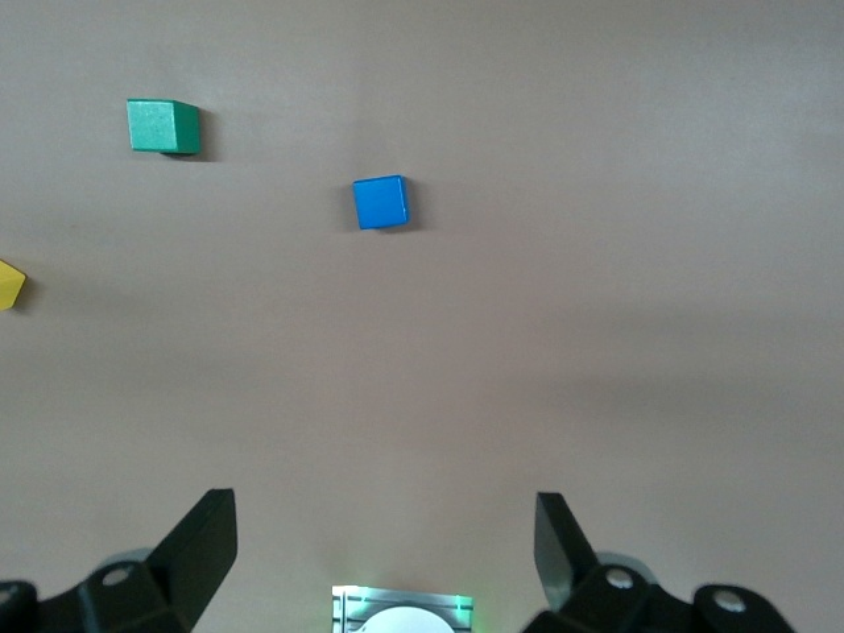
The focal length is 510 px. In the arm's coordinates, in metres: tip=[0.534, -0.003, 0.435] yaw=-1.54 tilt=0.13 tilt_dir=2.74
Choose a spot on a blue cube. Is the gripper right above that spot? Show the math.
Blue cube: pixel (379, 197)
Going straight down, the gripper lands at: (432, 282)
Gap right in the picture ≈ -0.052 m
Gap up in the picture ≈ 0.097 m
Picture right, in the arm's axes = (cos(yaw), sin(yaw)) = (cos(-1.54), sin(-1.54)) = (0.031, -1.000)
Picture up, in the arm's axes = (-sin(yaw), cos(yaw)) = (1.000, 0.031)
Move = gap right * picture right + gap up * picture up = -0.052 * (0.031, -1.000) + 0.097 * (1.000, 0.031) = (0.095, 0.055) m
New position = tip + move = (0.534, -0.003) + (0.095, 0.055) = (0.629, 0.052) m
Length of the move = sqrt(0.095^2 + 0.055^2) = 0.110 m
Lined up (within 0.02 m)? 0.110 >= 0.02, so no
